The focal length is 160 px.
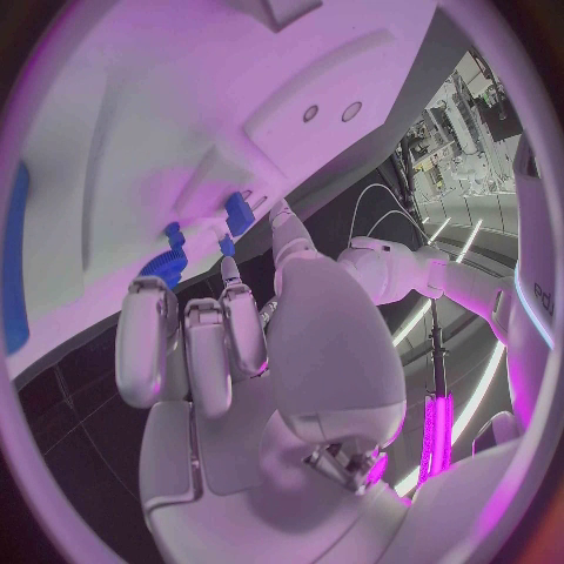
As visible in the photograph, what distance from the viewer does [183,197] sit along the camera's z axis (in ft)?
0.283

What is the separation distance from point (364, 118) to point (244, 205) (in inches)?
5.66

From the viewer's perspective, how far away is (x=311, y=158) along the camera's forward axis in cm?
14.7

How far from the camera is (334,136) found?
124 mm

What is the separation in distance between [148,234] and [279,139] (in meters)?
0.107

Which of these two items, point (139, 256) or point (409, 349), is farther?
point (409, 349)

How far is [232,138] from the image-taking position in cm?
7.0

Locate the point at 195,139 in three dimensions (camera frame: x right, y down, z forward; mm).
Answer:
(-37, -52, 56)

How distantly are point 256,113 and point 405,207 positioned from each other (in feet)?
2.180

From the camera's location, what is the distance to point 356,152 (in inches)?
7.96

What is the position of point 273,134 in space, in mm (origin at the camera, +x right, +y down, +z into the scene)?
(-2, -75, 85)

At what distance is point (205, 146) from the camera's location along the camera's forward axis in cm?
6.4

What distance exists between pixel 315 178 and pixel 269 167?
126mm

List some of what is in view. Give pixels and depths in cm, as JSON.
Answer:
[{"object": "blue gear", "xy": [162, 264], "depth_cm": 12.9}, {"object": "small blue block", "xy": [240, 213], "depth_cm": 11.8}]

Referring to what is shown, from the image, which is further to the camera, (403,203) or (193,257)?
(403,203)

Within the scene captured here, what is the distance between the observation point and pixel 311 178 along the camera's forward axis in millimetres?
213

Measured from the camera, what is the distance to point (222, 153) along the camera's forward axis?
0.251 ft

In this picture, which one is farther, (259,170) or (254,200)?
(254,200)
